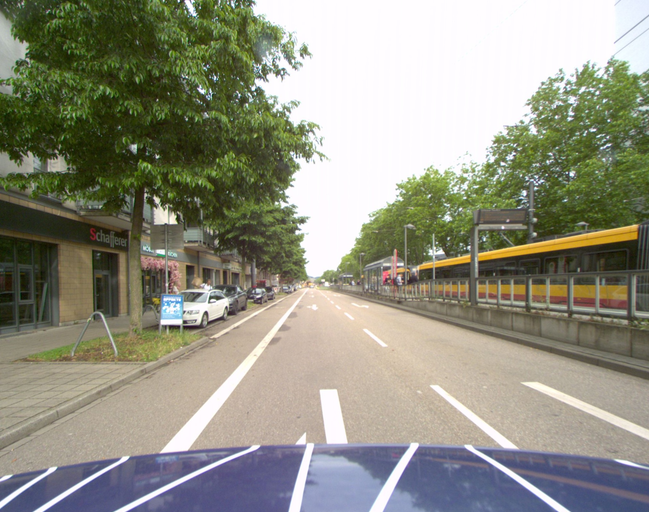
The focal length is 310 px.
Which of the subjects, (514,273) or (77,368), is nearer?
(77,368)

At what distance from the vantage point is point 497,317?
8.81 m

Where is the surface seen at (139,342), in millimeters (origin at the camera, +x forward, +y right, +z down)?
(7371, -4689, 2193)

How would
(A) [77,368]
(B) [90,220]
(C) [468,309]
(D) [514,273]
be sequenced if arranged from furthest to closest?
(D) [514,273], (B) [90,220], (C) [468,309], (A) [77,368]

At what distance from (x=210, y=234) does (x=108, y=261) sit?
958cm

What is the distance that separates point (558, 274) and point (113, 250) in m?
22.1

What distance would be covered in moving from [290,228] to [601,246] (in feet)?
52.7

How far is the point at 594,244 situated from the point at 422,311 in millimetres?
7009

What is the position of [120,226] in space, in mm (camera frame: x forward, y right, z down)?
(13212, -8941, -1241)

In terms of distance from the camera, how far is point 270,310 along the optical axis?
2052cm

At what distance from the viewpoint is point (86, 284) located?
11759mm

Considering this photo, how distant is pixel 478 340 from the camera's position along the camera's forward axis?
8.48 m

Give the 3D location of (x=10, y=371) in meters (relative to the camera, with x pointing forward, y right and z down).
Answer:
(5.53, -6.16, 2.25)

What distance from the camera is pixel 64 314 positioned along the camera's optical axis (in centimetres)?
1056

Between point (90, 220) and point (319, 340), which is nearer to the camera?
point (319, 340)

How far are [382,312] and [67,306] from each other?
13.8m

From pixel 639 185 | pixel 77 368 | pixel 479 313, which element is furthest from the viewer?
pixel 639 185

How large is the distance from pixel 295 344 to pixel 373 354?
2.52 metres

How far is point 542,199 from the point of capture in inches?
1272

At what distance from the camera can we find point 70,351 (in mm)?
7087

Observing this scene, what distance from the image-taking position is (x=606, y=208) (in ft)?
89.1

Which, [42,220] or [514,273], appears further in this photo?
[514,273]

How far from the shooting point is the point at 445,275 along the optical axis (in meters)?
32.2
